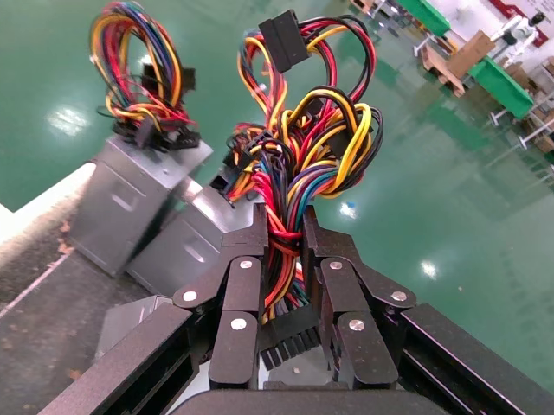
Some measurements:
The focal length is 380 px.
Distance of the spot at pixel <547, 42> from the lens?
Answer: Around 4.81 m.
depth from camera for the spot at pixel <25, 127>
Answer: Around 1.39 m.
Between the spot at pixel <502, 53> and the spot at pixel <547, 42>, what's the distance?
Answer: Around 0.87 m.
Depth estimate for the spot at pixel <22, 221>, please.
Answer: Around 0.36 m.
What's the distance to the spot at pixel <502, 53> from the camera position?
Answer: Around 4.46 m.
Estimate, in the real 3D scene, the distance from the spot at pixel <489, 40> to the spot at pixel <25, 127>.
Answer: Around 4.50 m.
